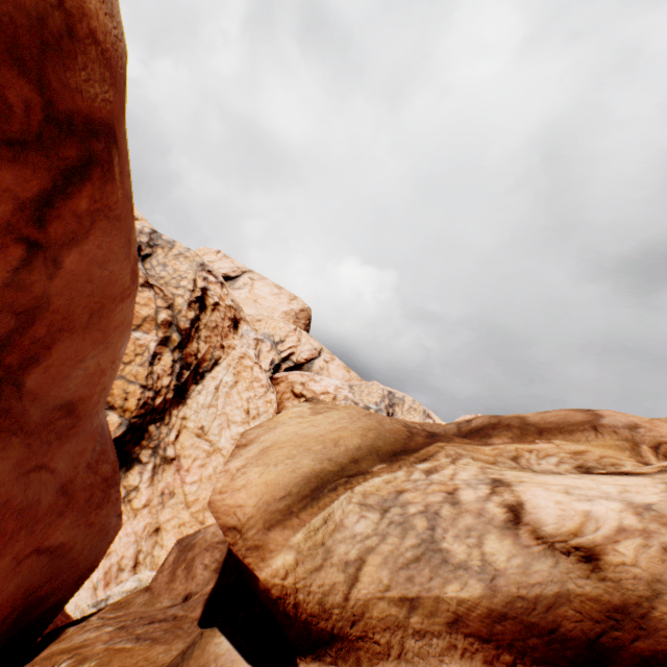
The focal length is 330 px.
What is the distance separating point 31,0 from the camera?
2.67 metres

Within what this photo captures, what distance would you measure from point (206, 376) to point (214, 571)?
23719mm

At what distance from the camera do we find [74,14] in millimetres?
3031

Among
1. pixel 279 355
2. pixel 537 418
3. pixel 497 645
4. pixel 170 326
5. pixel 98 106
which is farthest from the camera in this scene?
pixel 279 355

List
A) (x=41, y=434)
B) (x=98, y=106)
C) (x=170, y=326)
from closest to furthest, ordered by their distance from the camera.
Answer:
(x=98, y=106)
(x=41, y=434)
(x=170, y=326)

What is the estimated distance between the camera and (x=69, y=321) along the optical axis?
420 cm

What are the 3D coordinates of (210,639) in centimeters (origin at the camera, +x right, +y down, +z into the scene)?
(-136, 336, 367)

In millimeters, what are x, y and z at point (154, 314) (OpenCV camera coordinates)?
(-12678, -1368, 23656)

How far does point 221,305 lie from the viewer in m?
29.3

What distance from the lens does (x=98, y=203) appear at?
12.7 ft

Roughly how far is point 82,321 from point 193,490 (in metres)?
23.7

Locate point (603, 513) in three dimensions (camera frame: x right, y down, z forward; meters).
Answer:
(2.17, 1.44, 2.68)

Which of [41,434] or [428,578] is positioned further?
[41,434]

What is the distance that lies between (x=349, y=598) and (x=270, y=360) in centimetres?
3378

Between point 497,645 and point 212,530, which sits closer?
point 497,645

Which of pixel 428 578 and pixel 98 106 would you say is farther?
pixel 98 106

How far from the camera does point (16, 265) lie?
10.7ft

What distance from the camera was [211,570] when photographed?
5957mm

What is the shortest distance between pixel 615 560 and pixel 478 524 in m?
0.94

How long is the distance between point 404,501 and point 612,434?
5.28 m

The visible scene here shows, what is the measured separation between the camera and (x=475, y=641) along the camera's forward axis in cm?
281

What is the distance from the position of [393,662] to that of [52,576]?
19.3 feet

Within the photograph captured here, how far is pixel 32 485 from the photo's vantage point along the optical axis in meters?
4.27
